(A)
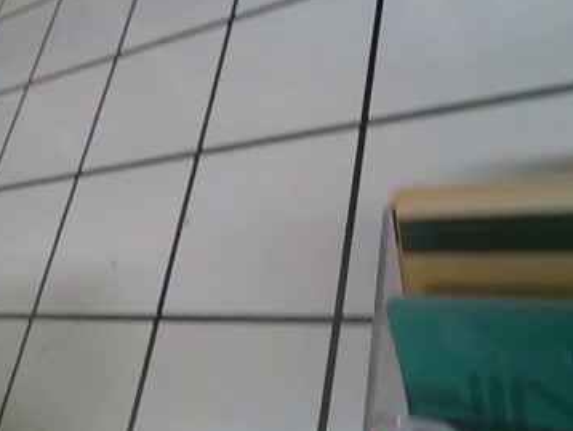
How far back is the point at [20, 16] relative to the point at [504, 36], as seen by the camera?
266 millimeters
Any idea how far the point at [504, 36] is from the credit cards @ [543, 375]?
176 millimeters
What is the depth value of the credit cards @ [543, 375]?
179 millimeters
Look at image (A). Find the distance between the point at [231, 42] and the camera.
395 millimeters
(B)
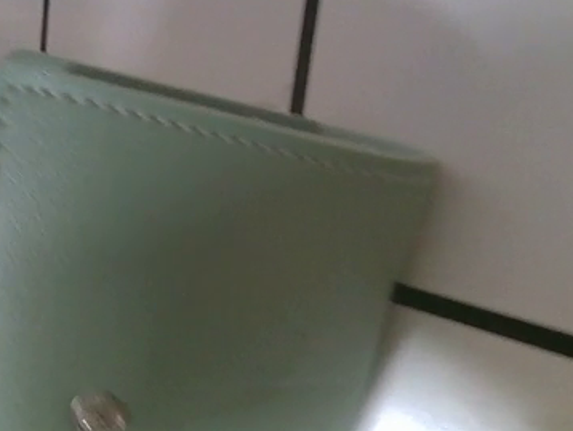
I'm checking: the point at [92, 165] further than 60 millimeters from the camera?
yep
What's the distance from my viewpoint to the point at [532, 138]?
106 millimeters
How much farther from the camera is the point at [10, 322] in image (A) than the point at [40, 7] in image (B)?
182 millimeters
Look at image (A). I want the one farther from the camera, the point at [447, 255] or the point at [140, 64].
the point at [140, 64]
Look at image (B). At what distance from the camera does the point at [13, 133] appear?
80 millimeters
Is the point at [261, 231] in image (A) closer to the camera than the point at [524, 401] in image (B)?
nope
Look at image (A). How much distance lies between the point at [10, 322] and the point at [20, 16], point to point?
326 millimeters
